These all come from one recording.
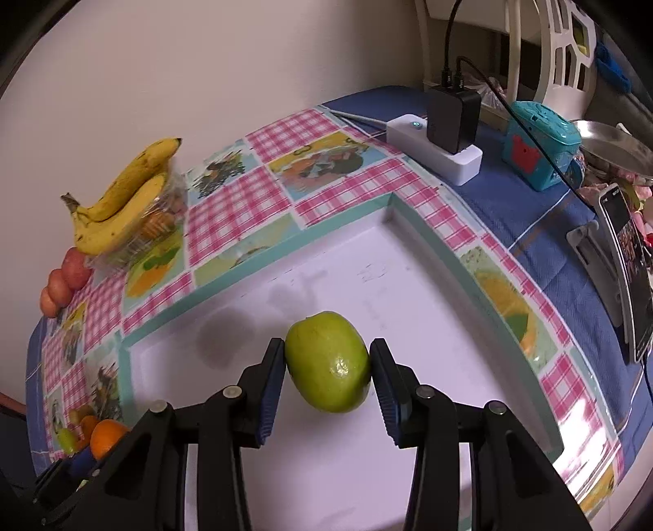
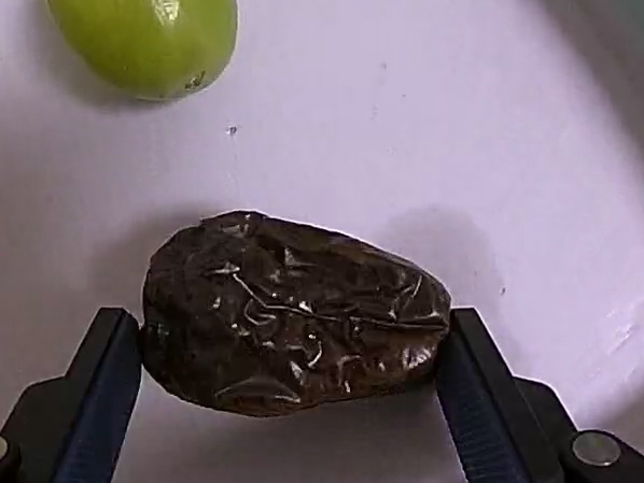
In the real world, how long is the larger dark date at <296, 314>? about 2.0 inches
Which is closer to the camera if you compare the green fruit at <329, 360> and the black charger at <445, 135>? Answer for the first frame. the green fruit
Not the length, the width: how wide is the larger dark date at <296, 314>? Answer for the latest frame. about 1.3 inches
